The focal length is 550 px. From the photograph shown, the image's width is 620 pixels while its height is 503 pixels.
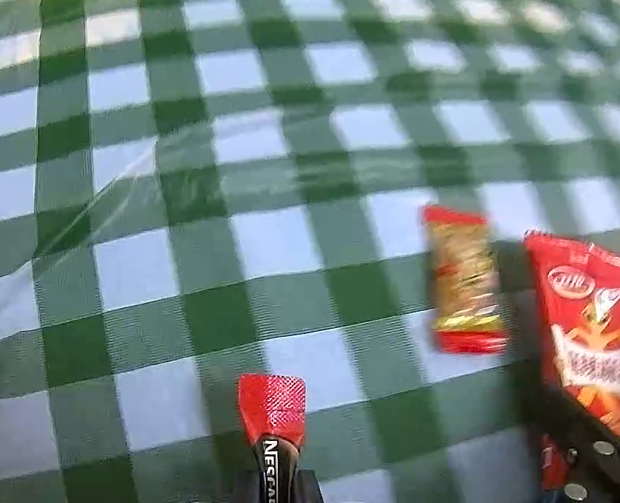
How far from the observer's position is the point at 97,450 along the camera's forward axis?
0.177 m

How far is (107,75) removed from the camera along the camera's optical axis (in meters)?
0.265

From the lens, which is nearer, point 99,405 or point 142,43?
point 99,405

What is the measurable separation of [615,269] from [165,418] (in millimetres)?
194

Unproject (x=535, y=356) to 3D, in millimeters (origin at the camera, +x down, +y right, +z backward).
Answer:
(42, 97, -220)

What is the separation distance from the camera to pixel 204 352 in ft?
0.658

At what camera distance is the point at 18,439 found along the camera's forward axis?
0.574ft

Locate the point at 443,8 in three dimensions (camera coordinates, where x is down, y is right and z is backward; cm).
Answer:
(-16.6, 9.0, -33.8)

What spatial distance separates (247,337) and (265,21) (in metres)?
0.195

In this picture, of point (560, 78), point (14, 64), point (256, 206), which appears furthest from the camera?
point (560, 78)

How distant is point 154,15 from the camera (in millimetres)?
295

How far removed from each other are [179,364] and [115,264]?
5.1cm

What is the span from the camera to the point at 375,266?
229 mm

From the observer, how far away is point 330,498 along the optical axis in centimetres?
17.8

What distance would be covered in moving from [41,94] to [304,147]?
0.458 ft

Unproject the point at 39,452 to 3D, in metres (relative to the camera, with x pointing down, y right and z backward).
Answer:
(0.071, -0.099, -0.174)

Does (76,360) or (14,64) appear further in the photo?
(14,64)

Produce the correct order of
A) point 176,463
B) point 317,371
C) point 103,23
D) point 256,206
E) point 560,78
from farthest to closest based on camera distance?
point 560,78
point 103,23
point 256,206
point 317,371
point 176,463

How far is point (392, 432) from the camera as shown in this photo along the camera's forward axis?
195 mm

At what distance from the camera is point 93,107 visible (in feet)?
0.831

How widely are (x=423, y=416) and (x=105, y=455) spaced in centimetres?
12.0

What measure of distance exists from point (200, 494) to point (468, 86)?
0.253 metres

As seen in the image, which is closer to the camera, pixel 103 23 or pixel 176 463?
pixel 176 463
